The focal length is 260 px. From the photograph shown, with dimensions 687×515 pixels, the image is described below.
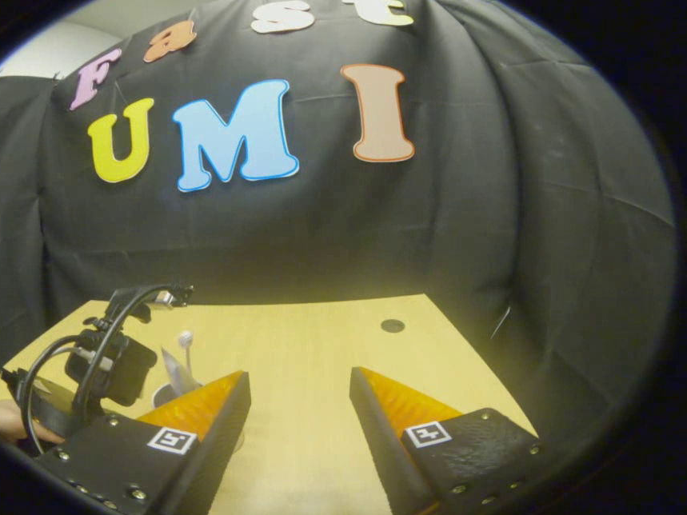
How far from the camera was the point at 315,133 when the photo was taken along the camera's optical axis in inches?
20.89

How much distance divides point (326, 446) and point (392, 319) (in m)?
0.368

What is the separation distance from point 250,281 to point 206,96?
24.23 inches

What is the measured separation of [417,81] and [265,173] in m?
0.486

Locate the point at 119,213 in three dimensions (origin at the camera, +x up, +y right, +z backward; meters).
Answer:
(0.167, -0.695, -0.572)

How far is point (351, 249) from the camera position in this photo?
634 millimetres

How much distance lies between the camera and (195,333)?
0.487 metres

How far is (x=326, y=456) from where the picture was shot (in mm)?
216

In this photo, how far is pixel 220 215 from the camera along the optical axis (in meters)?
0.599

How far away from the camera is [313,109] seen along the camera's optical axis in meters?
0.510

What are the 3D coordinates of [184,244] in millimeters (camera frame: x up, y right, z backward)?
(45, -443, -621)

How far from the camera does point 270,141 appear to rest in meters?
0.534

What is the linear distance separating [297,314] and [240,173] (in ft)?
1.375

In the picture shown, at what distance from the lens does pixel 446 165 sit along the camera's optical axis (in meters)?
0.561

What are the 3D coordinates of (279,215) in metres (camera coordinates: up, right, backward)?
(0.115, -0.151, -0.596)

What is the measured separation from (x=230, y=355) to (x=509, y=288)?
0.743m

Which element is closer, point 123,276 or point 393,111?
point 393,111

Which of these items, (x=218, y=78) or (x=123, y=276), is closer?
(x=218, y=78)

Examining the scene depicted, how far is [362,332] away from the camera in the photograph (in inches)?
20.26

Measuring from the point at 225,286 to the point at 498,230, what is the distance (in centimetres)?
76.8
